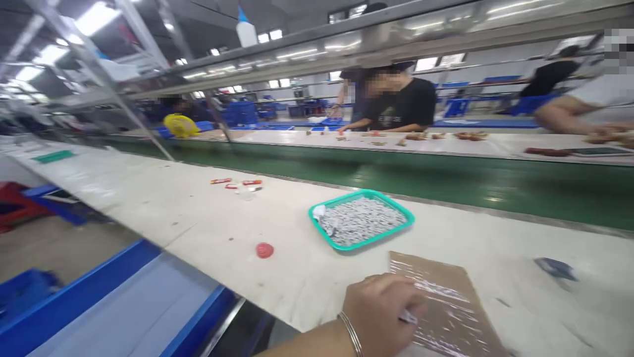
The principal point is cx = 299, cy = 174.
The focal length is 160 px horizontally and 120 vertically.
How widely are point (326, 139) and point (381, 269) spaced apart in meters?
1.033

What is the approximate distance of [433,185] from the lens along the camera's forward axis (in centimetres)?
129.1

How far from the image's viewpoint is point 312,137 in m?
1.226

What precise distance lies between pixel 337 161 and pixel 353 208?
632 millimetres

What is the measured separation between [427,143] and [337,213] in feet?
2.673

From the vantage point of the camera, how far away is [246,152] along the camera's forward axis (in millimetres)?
1221

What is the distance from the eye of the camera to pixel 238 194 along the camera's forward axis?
1.860ft

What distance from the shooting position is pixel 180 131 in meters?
1.570

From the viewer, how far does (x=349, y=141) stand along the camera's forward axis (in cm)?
100.0

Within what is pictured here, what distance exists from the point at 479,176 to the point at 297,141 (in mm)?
1647

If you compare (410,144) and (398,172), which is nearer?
(410,144)

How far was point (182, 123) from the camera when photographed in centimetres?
154.0

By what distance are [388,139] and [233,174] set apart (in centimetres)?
89.7

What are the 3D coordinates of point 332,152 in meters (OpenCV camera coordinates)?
(0.245, -0.221, 1.166)

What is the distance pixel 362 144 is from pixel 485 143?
607mm

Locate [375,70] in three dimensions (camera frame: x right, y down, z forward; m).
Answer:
(0.495, -0.911, 1.020)

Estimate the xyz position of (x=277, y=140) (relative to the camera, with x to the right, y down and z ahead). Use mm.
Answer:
(-190, -383, 1327)

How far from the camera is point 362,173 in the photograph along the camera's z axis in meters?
0.889

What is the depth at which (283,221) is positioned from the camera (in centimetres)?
43.7
